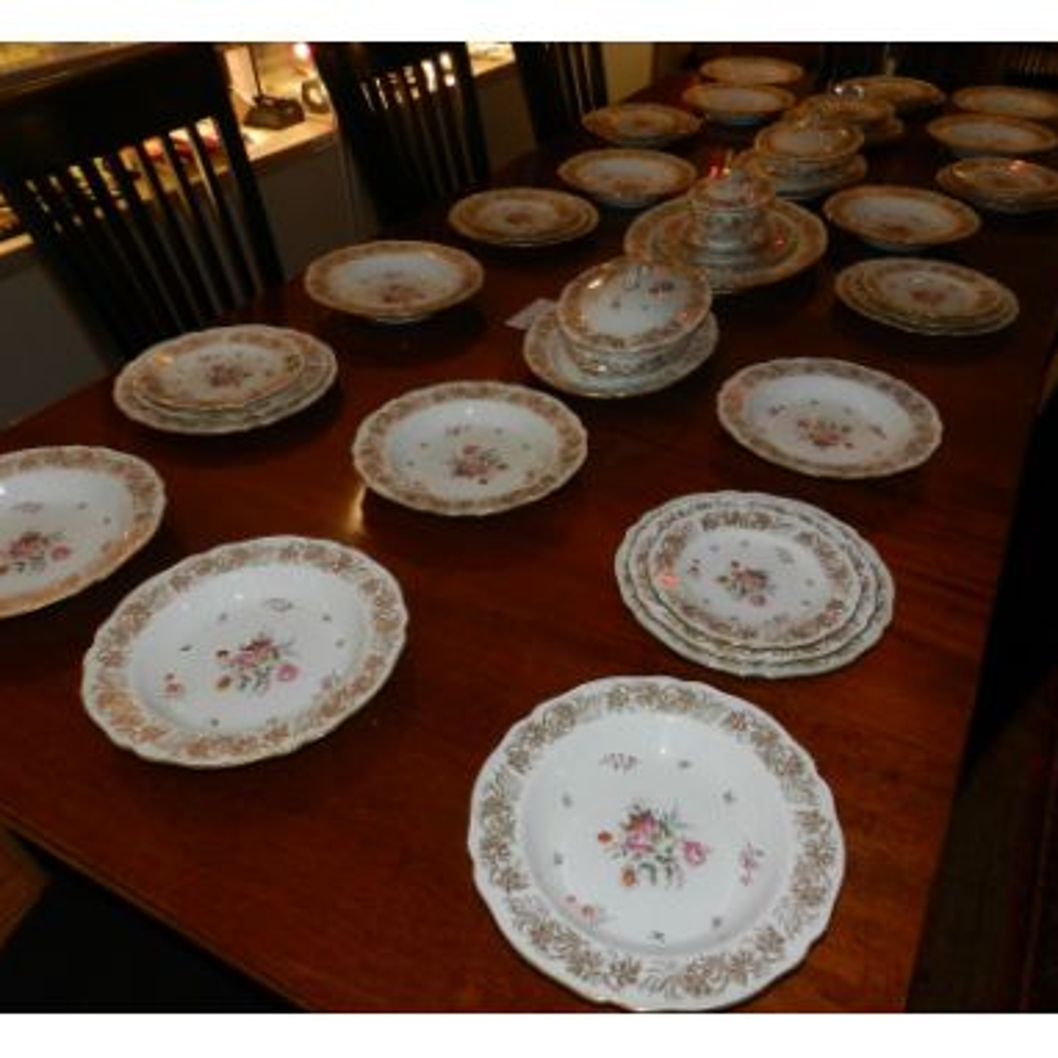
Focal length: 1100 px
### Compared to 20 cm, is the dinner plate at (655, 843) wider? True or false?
true

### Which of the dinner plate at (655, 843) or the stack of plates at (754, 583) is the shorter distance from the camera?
dinner plate

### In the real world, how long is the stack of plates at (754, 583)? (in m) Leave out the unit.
0.238

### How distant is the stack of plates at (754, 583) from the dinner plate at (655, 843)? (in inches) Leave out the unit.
10.5

